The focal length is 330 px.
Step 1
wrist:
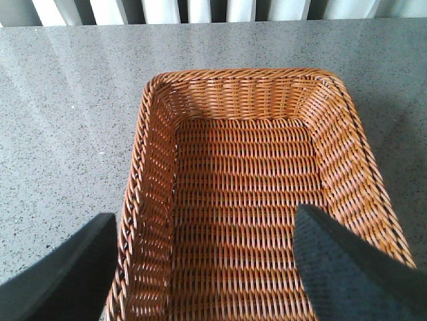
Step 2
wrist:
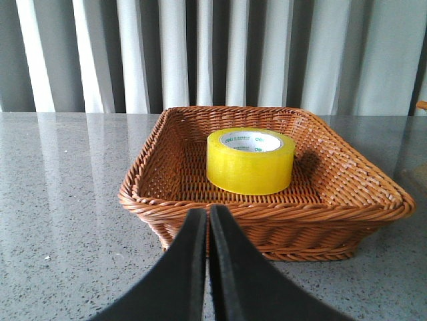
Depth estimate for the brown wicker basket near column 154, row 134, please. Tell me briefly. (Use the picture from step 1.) I'd say 0.37 metres.
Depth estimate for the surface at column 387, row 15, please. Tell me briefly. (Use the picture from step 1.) It's 0.62 metres away.
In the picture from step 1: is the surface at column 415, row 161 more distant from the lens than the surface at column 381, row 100 no
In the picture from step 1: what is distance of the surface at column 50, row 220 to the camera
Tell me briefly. 0.36 metres, roughly.
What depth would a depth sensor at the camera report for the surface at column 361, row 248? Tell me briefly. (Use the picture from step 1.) About 0.08 metres.
